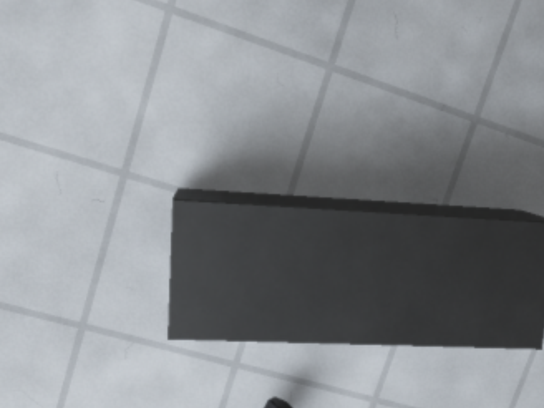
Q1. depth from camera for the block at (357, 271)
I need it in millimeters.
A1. ~164 mm

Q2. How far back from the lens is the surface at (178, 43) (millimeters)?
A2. ~178 mm

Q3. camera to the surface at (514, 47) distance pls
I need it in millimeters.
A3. ~186 mm

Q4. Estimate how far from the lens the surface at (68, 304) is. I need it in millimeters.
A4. ~184 mm

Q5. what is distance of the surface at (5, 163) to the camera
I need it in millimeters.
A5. ~178 mm

